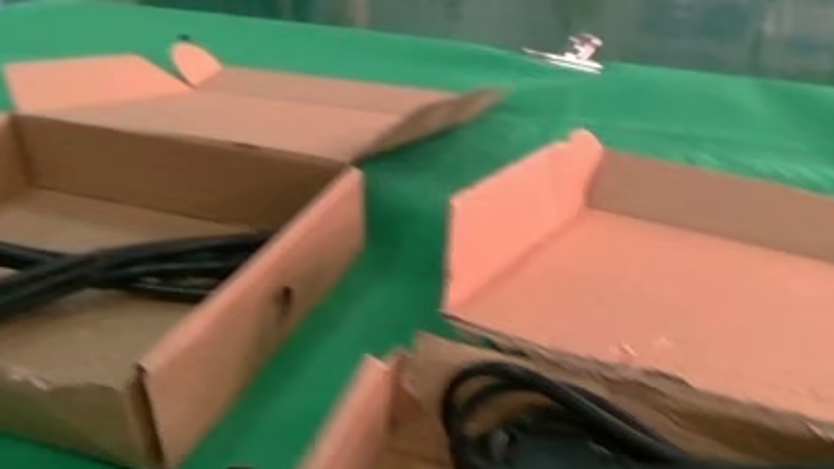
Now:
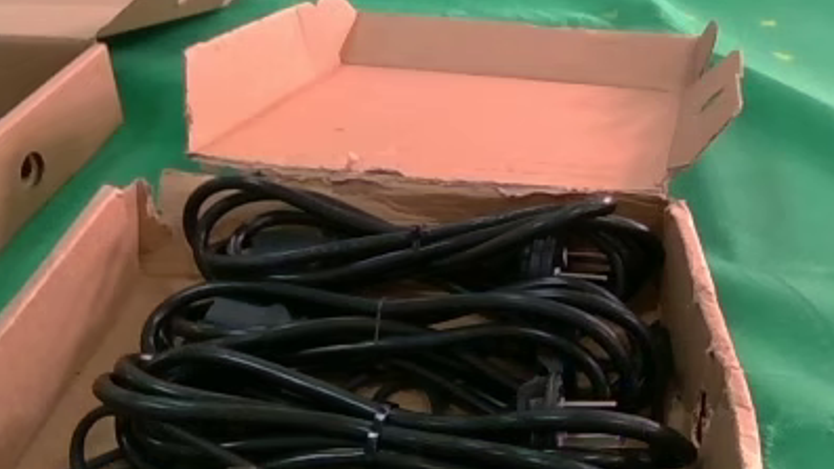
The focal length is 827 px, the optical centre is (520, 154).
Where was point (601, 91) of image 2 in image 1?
out of view
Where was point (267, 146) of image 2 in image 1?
[526, 313]
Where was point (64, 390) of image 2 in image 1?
out of view
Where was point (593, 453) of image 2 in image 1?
out of view
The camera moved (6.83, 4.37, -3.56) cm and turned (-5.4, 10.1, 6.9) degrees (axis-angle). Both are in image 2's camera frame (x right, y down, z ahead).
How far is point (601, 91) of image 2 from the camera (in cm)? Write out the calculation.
In image 1: out of view, so can't triangulate
Estimated depth ≈ 48.6 cm
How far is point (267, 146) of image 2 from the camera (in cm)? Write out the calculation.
In image 1: (526, 313)
Lens distortion: small
Corrected for the turn = (526, 313) rotated by (5.4, -10.1, -6.9) degrees = (395, 242)
Parallax in x = 395 - 267 = 128 px
Pixels from centre = 395 - 520 = -125 px
Depth = (focal length · move right - pixels from centre · move ahead) / parallax = (827 · 6.83 - (-125) · (-3.56)) / 128 = (5648.41 - 445) / 128 = 5203.41 / 128 = 40.7 cm
